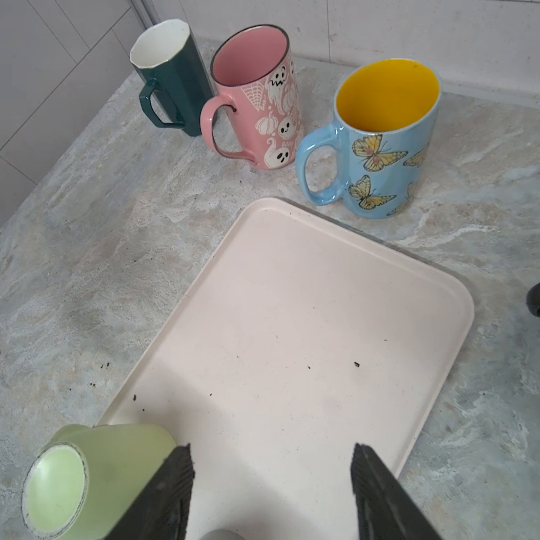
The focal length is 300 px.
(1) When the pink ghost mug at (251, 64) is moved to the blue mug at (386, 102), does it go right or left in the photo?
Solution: Right
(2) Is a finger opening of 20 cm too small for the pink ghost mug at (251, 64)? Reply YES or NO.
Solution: NO
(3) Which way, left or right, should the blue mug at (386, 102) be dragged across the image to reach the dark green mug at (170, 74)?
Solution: Left
